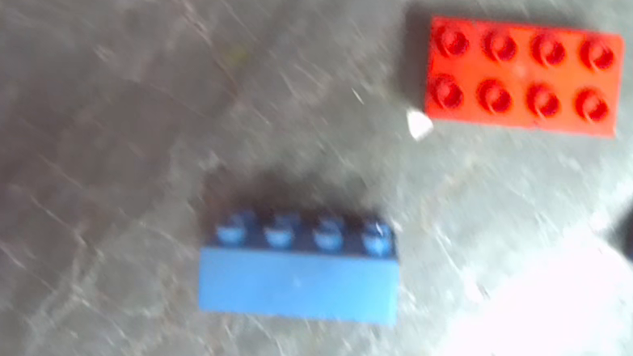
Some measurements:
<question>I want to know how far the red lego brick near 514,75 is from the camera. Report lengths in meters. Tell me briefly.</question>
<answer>The red lego brick near 514,75 is at a depth of 0.183 meters.</answer>
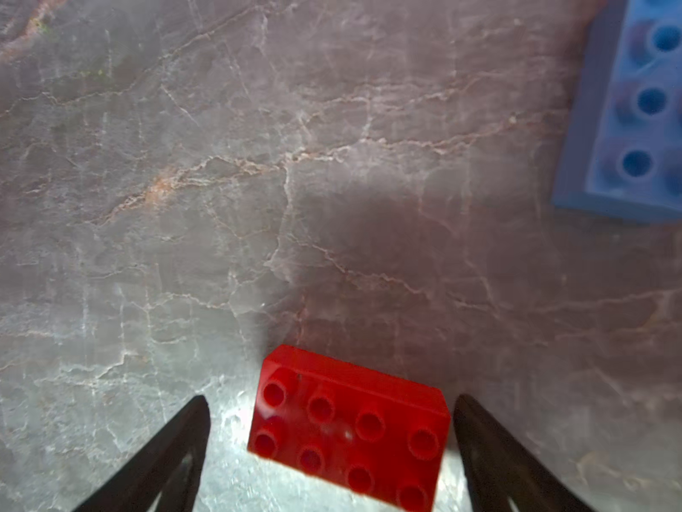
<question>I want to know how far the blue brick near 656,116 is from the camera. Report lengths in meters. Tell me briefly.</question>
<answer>The blue brick near 656,116 is at a depth of 0.077 meters.</answer>
